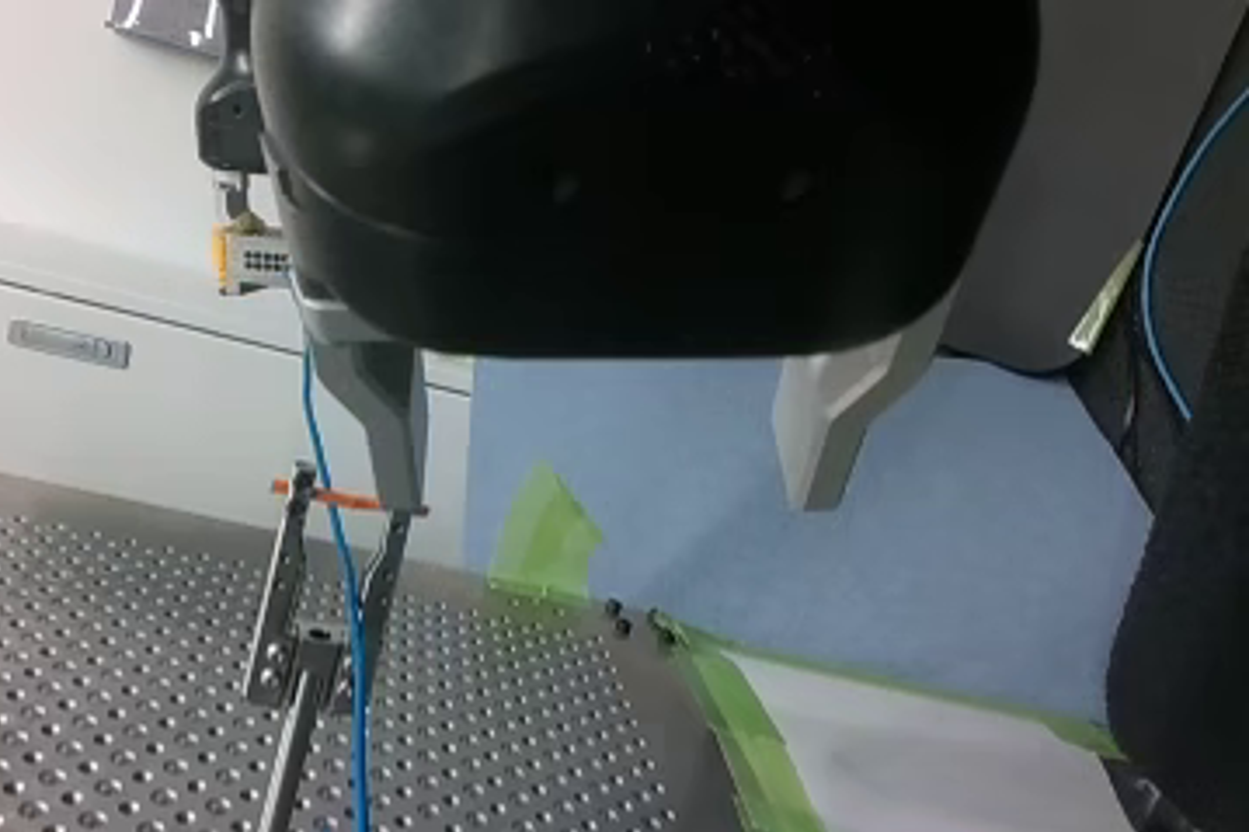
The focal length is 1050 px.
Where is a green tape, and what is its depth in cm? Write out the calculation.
Position in the image: (551, 530)
Edge pixels: (507, 522), (595, 544)
Size in the image = sqrt((595 - 507)^2 + (544 - 522)^2) = 91 px
Real size ≈ 6.5 cm
Distance = focal length * real size / size in the image = 1050 * 6.5 / 91 = 75.0 cm
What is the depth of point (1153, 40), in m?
1.040
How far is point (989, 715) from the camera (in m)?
0.726
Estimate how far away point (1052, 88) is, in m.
1.085
